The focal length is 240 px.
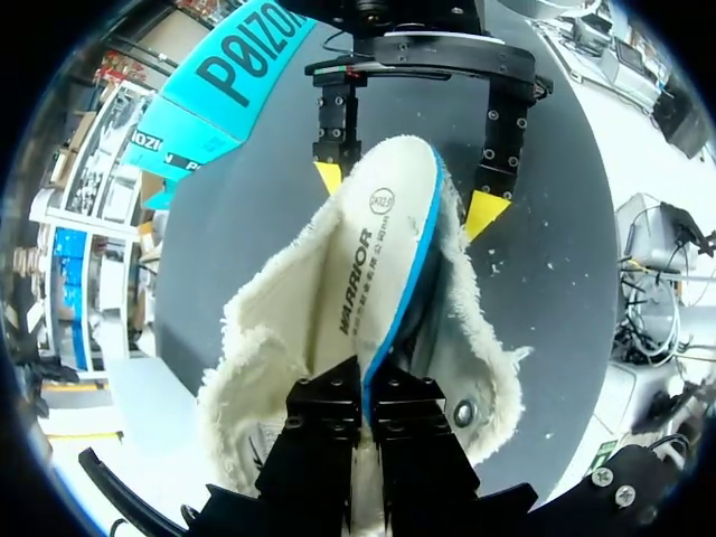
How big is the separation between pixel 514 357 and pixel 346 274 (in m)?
0.116

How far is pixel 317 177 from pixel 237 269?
0.423ft

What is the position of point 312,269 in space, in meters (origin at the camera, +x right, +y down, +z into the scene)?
(-0.027, -0.004, 0.113)

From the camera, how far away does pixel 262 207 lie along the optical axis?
0.731 feet

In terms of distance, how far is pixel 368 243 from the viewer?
11.2 centimetres

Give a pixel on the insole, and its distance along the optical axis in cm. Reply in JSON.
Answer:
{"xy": [380, 257], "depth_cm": 10.6}

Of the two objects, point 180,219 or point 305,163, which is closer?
point 305,163

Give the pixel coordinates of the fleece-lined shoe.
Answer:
(270,348)

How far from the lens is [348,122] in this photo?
118 mm

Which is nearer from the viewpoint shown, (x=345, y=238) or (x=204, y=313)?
(x=345, y=238)

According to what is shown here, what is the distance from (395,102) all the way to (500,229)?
152mm

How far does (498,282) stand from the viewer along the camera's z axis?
0.136 m

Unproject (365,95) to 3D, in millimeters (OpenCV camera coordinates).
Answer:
(-4, -187, 190)

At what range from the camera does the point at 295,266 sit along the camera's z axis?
10.5cm

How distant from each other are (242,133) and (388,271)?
0.995ft

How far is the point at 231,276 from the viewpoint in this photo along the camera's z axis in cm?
23.3

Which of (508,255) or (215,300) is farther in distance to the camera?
(215,300)

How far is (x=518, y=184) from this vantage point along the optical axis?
0.134 m

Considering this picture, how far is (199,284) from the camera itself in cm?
26.2
